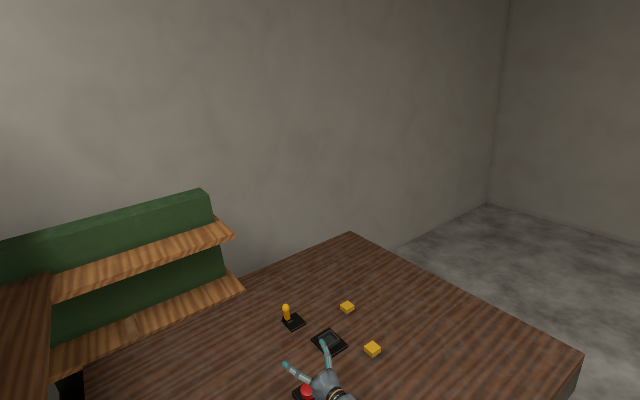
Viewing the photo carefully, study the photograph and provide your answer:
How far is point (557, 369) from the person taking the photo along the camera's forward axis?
1216 millimetres

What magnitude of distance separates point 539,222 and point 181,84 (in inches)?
155.26

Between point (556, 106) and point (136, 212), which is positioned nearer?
point (136, 212)

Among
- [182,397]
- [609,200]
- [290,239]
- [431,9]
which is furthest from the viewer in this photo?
[609,200]

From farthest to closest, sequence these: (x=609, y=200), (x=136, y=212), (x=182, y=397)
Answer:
(x=609, y=200) → (x=136, y=212) → (x=182, y=397)

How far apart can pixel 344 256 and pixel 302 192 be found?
0.871m

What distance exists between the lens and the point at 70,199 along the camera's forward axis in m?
1.845

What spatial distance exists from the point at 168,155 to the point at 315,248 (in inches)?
41.71

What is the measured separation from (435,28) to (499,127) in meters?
1.634

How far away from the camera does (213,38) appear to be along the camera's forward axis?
204.2cm

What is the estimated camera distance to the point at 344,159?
114.02 inches

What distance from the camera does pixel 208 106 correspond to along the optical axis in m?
2.131

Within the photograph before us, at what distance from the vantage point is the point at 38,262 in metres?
1.379

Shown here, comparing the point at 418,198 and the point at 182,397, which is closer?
the point at 182,397

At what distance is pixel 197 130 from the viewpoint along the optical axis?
2.132 m

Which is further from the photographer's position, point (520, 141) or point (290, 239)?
point (520, 141)

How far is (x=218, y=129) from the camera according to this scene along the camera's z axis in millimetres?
2207

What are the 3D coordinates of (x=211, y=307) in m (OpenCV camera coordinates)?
(-0.534, 0.529, 1.681)

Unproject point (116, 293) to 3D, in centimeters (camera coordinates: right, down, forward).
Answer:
(-94.5, 43.4, 158.7)

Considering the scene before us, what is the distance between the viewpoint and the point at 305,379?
40.68 inches

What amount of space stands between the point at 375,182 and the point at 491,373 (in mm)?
2123

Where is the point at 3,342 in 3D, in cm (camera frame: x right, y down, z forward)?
(-96.0, 43.2, 103.7)

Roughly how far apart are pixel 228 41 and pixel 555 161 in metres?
3.548
